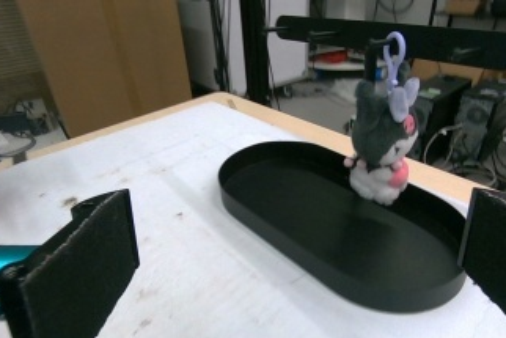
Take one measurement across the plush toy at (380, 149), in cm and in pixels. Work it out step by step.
Actual span ≈ 12.8 cm
Endpoints: (373, 199), (394, 64)
Span in pixels = √((394 - 373)² + (199 - 64)²) = 137 px
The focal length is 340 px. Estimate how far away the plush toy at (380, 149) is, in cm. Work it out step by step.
Distance = focal length · actual span / span in pixels = 340 · 12.8 / 137 = 31.8 cm
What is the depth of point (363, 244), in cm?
34.3
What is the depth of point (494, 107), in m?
1.472
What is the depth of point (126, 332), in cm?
27.8
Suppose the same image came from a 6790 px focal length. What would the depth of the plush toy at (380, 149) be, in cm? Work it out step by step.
Distance = focal length · actual span / span in pixels = 6790 · 12.8 / 137 = 634.4 cm
